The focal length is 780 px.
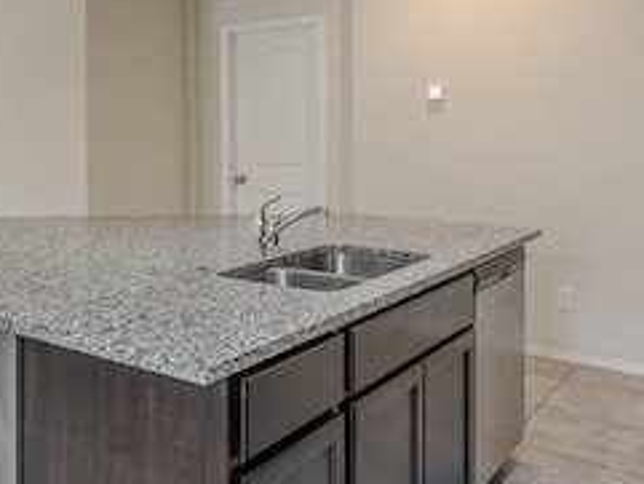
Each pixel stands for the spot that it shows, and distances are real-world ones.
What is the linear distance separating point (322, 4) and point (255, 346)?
13.4 feet

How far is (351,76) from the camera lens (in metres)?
5.13

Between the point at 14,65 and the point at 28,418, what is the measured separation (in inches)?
136

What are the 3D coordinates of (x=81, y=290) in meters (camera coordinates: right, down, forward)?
(-0.59, 0.12, 1.86)

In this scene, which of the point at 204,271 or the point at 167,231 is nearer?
the point at 204,271

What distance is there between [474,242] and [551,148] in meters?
1.87

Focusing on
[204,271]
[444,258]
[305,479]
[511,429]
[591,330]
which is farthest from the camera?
[591,330]

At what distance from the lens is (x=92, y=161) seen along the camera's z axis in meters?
4.85

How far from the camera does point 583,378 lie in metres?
4.52

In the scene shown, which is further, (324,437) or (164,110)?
(164,110)

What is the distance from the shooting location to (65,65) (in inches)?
185

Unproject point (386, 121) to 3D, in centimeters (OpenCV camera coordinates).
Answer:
(38, -77, 500)

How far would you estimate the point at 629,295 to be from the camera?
4582mm

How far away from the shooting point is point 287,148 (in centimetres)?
548

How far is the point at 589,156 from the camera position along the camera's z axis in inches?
179

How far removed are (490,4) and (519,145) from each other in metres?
0.83

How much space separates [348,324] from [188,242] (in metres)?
1.00

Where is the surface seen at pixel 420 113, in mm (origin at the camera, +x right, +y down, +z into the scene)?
(573, -800, 4907)

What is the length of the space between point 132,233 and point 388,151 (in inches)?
97.2

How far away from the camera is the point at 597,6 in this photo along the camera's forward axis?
4.40 m

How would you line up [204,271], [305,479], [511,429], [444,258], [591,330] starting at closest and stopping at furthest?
[305,479] < [204,271] < [444,258] < [511,429] < [591,330]

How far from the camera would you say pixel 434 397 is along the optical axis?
2517mm
